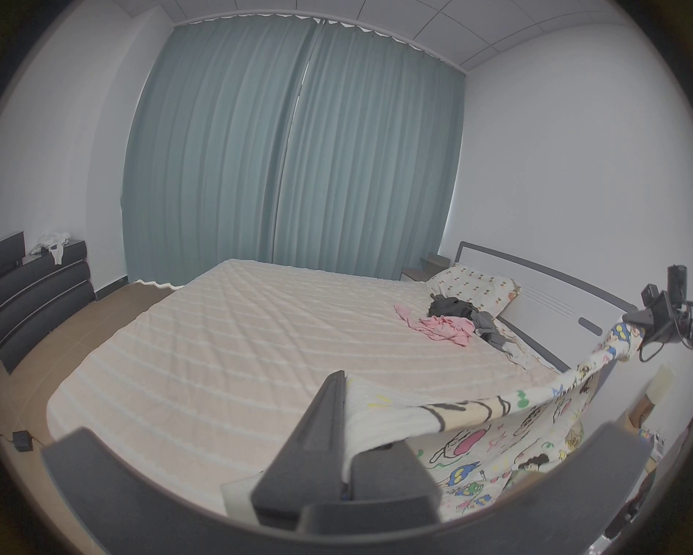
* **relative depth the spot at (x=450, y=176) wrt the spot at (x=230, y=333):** 1.11 m
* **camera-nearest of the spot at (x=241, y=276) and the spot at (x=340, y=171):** the spot at (x=241, y=276)
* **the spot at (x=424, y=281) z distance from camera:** 1.68 m
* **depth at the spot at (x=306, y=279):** 1.24 m
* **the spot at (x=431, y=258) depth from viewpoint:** 1.93 m
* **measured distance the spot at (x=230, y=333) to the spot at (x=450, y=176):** 2.23 m
